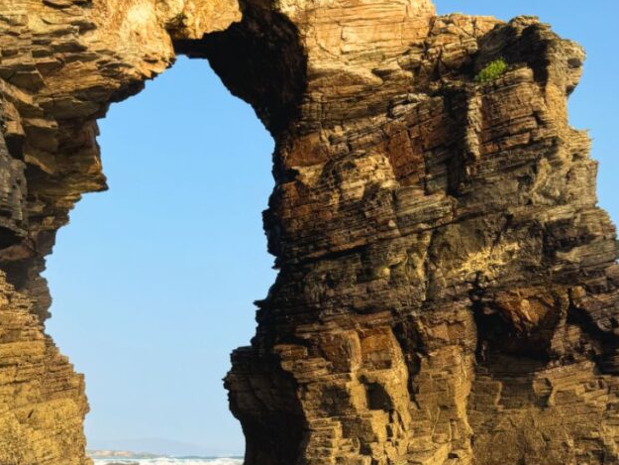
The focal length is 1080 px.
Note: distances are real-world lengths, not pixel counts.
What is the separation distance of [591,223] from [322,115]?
1274cm

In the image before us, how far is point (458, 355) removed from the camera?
4304 cm

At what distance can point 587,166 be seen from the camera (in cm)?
4421

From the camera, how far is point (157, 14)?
4183cm

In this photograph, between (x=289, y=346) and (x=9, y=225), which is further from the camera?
(x=289, y=346)

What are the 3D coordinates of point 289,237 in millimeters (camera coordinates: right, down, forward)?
(-856, 214, 47224)

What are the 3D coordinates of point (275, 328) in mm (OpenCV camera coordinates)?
(-1435, 4114, 46498)

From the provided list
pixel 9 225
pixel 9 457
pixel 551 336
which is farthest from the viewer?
pixel 551 336

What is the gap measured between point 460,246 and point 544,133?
5615 millimetres

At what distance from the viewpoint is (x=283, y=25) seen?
4606 cm

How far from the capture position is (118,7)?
3959 cm

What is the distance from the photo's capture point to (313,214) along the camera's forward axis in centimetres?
4646

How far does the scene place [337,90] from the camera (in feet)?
154

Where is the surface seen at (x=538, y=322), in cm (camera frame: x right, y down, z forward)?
(896, 353, 4213)

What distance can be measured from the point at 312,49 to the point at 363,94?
3.15 metres

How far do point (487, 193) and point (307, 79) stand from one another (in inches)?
372

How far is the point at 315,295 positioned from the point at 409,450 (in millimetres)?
7486

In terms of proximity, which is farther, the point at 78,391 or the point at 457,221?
the point at 457,221

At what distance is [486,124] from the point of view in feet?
143

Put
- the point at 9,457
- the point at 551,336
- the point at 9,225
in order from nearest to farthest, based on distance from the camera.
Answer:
the point at 9,457
the point at 9,225
the point at 551,336

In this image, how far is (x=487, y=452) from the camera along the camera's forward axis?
42.8 metres

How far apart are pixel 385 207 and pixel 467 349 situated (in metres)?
6.67
